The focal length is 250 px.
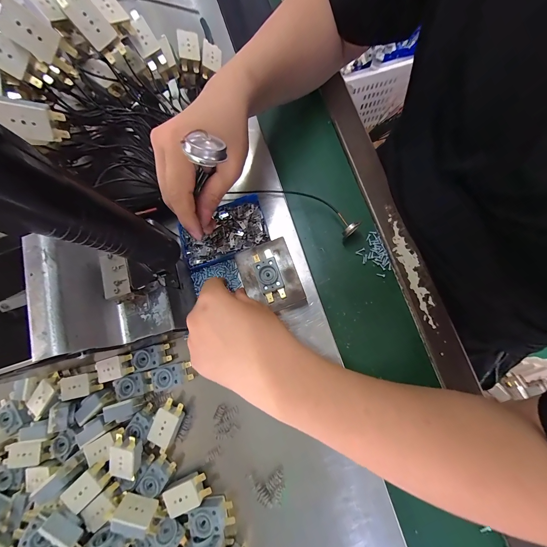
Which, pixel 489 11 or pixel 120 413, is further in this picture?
pixel 120 413

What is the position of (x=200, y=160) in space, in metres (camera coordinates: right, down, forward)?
(-0.041, -0.063, 0.141)

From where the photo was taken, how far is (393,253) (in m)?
0.33

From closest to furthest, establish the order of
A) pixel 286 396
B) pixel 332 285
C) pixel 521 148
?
pixel 286 396 → pixel 521 148 → pixel 332 285

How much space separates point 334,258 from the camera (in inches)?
13.26

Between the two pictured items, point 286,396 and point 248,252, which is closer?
point 286,396

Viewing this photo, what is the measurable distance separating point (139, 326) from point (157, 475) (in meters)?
0.18

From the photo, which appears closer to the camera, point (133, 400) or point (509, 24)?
point (509, 24)

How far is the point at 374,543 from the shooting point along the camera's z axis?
0.843ft

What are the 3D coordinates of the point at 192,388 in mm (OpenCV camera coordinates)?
(-106, 150, 325)

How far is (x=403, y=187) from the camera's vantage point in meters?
0.30

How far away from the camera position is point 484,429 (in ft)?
0.63

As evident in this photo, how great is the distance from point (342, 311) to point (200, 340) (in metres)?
0.18

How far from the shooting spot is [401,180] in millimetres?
305

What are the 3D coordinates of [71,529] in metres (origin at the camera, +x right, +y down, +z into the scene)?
(-0.209, 0.265, 0.254)

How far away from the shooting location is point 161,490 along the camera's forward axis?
0.908 ft

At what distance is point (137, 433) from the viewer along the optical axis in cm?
28.9

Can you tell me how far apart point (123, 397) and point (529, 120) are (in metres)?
0.48

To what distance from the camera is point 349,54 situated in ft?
1.14

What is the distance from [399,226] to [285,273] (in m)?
0.17

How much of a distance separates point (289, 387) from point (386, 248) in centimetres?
23.2

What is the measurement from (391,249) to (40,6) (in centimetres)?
46.5

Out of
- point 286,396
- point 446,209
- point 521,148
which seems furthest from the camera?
point 446,209
